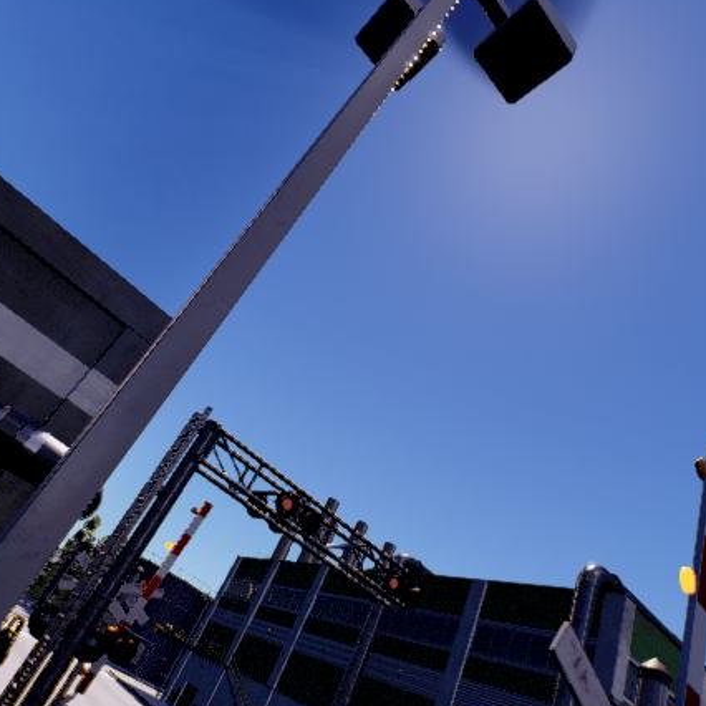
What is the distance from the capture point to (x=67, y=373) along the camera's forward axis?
1256cm

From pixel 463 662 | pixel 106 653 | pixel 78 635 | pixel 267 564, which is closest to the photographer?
pixel 78 635

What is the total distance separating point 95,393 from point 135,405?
1182cm

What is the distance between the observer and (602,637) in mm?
23986

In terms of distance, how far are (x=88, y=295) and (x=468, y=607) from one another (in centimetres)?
2702

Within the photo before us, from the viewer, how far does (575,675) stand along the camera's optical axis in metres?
3.35

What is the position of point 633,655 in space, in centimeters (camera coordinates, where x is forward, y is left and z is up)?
(2422, -1294, -1412)

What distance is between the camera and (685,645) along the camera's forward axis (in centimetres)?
404

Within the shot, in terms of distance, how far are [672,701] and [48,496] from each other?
109 feet

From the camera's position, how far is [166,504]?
11.8 meters

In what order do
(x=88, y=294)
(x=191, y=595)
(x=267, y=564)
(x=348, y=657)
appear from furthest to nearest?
(x=191, y=595) > (x=267, y=564) > (x=348, y=657) > (x=88, y=294)

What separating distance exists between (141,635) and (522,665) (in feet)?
180

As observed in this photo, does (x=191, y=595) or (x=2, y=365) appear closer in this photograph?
(x=2, y=365)

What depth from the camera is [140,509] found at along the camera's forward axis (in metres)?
11.3

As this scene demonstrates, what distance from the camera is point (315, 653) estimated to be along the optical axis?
36.4 m

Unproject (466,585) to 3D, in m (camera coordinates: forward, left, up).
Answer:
(31.55, -6.82, -14.29)

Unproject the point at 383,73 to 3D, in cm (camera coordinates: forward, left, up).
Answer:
(389, -19, 190)

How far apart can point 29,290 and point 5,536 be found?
12843 millimetres

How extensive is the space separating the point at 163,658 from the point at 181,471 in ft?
217

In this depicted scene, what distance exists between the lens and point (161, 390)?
89.8 inches

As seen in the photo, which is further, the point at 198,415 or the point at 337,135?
the point at 198,415

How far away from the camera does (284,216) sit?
9.81ft

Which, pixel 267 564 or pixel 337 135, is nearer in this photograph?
pixel 337 135
